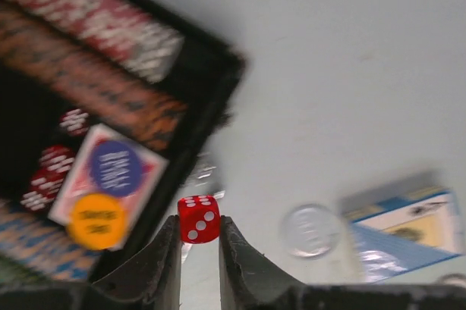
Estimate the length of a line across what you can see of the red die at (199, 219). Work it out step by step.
Physical size ≈ 2.1 cm
Opposite edges: (197, 196), (202, 242)
Size in pixels = √((202 - 197)² + (242 - 196)²) = 46 px
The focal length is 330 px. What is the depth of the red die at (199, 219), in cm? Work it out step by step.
Distance = focal length × physical size / size in pixels = 330 × 2.1 / 46 = 15.1 cm
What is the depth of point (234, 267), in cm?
8.6
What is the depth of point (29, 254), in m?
0.265
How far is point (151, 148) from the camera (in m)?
0.266
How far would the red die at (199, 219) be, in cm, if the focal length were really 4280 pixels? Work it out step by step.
Distance = focal length × physical size / size in pixels = 4280 × 2.1 / 46 = 195.4 cm
